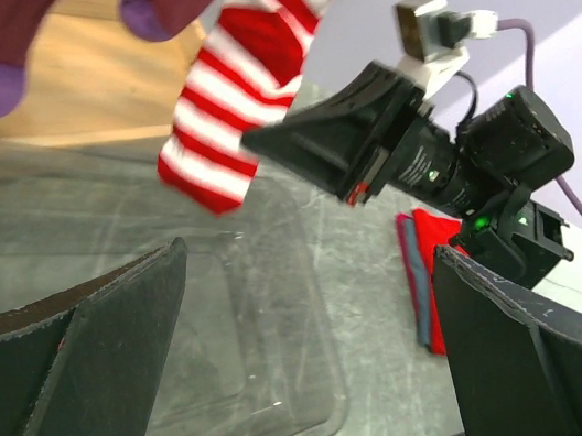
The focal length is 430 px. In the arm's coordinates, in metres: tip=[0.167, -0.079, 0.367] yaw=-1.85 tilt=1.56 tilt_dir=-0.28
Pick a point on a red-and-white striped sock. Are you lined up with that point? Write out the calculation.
Red-and-white striped sock: pixel (243, 83)
Spot straight below the gripper: (34, 419)
Error right in the picture ≈ -0.004 m
Error up in the picture ≈ 0.176 m
Picture right, in the arm's axes = (cos(yaw), sin(yaw)) = (cos(-1.85), sin(-1.85)) = (-0.276, -0.961)
Picture up, in the arm's axes = (-sin(yaw), cos(yaw)) = (0.961, -0.276)
Move = error right × picture right + error up × picture up = -0.004 × (-0.276, -0.961) + 0.176 × (0.961, -0.276) = (0.170, -0.045) m
New position = tip + move = (0.167, -0.079) + (0.170, -0.045) = (0.337, -0.124) m
Length of the move = √(0.170² + (-0.045)²) = 0.176 m
Lined up (within 0.02 m)? 0.176 ≥ 0.02, so no
